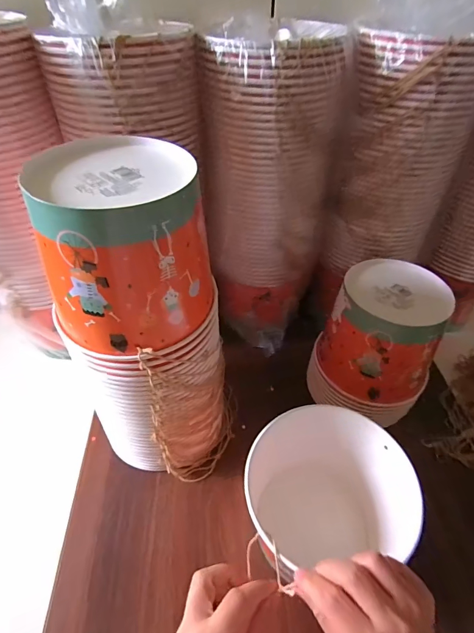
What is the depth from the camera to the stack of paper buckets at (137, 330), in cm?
39.2
